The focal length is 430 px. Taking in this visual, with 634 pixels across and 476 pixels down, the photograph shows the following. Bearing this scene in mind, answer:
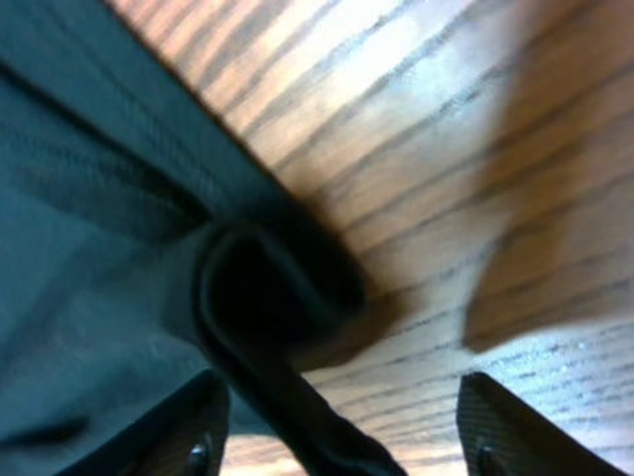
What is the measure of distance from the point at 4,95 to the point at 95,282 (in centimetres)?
5.7

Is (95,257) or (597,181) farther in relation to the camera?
(95,257)

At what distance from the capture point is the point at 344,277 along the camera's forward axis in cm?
10.5

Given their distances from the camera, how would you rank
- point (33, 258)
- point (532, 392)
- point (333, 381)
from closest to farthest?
point (532, 392)
point (333, 381)
point (33, 258)

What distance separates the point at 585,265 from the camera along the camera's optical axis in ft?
0.273

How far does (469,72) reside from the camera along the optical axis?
77 mm

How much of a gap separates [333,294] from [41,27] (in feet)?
0.314

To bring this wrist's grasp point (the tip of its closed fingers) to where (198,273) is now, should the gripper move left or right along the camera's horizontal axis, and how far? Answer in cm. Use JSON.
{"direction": "left", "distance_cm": 3.4}

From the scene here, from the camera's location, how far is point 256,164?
103 millimetres

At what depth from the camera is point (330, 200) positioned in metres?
0.100

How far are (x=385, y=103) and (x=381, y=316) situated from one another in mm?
52

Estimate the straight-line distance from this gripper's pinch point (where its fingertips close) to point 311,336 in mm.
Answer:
22

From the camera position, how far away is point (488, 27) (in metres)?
0.073

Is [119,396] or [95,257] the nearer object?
[95,257]

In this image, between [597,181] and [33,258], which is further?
[33,258]

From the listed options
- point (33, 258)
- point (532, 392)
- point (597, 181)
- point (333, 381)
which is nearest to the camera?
point (597, 181)

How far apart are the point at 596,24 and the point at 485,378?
0.217ft

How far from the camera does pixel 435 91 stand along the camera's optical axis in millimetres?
81

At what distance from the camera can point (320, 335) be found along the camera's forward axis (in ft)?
0.371

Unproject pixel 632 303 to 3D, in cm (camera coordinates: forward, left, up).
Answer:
(8.3, -6.4, -1.3)

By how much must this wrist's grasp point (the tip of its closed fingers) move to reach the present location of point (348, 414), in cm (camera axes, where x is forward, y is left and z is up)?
(3.4, -0.4, -1.9)

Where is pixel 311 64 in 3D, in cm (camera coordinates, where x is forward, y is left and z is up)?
(8.8, 0.1, 3.6)

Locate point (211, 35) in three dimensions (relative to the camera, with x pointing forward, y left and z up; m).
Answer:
(0.093, 0.023, 0.044)

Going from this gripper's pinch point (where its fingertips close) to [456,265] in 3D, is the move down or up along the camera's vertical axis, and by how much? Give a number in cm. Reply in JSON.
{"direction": "up", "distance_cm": 2.8}

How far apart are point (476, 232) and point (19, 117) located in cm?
12.2

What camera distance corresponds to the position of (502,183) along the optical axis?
0.272 ft
